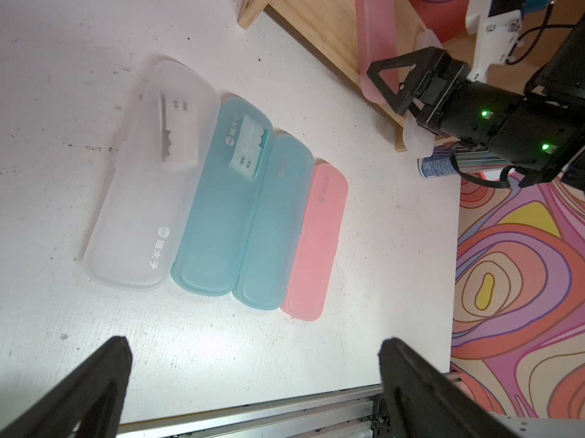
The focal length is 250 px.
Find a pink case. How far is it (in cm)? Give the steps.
Position in the image: (316, 251)
Edge pixels: (299, 319), (335, 168)
Size in the image = √((335 - 299)² + (319 - 168)²) = 155 px
Real size ≈ 21.9 cm
Depth = focal length × real size / size in the image = 250 × 21.9 / 155 = 35.3 cm
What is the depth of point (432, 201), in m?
0.608
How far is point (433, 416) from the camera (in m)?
0.069
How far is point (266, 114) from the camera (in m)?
0.344
